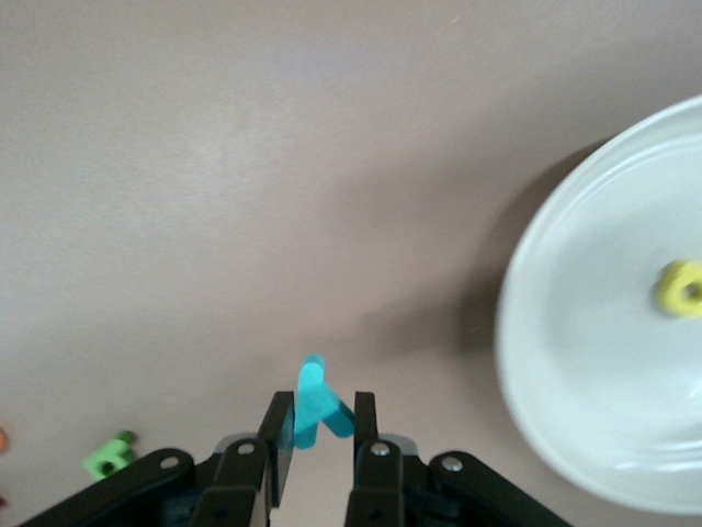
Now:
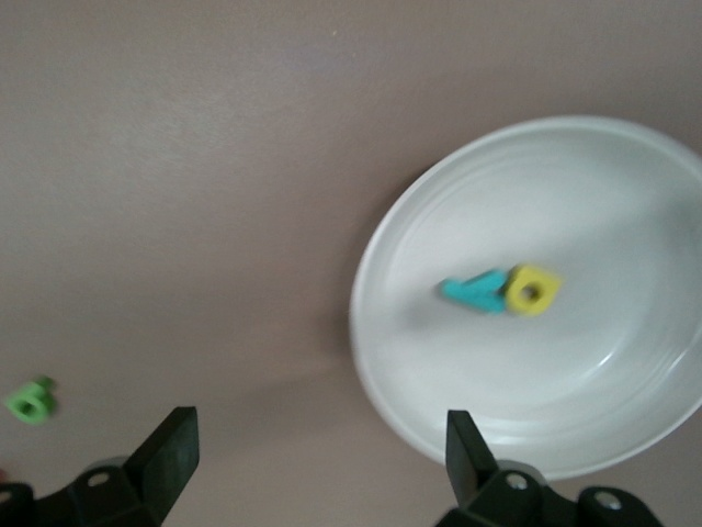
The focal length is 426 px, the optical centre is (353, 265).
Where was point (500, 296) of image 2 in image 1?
[653, 297]
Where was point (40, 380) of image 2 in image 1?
[122, 435]
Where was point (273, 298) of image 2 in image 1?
[391, 320]
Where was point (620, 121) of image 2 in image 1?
out of view
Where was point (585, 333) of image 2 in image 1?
out of view
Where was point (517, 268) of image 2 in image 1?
[676, 264]
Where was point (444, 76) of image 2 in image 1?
[583, 56]
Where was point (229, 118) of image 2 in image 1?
[341, 121]
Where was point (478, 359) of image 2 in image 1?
[631, 371]
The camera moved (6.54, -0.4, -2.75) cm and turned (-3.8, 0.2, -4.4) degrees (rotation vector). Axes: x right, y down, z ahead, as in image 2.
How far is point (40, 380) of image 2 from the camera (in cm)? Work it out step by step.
Match in image 1: (122, 435)
Lens distortion: small
Corrected for the turn = (122, 435) rotated by (3.8, -0.2, 4.4) degrees = (114, 386)
Parallax in x = 114 - 40 = 74 px
Pixels from centre = 114 - 353 = -239 px
Depth = (focal length * move right - pixels from centre * move ahead) / parallax = (426 * 6.54 - (-239) * (-2.75)) / 74 = (2786.04 - 657.25) / 74 = 2128.79 / 74 = 28.8 cm
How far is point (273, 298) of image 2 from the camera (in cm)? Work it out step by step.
Match in image 1: (391, 320)
Lens distortion: small
Corrected for the turn = (391, 320) rotated by (3.8, -0.2, 4.4) degrees = (386, 294)
Parallax in x = 386 - 273 = 113 px
Pixels from centre = 386 - 353 = 33 px
Depth = (focal length * move right - pixels from centre * move ahead) / parallax = (426 * 6.54 - 33 * (-2.75)) / 113 = (2786.04 - (-90.75)) / 113 = 2876.79 / 113 = 25.5 cm
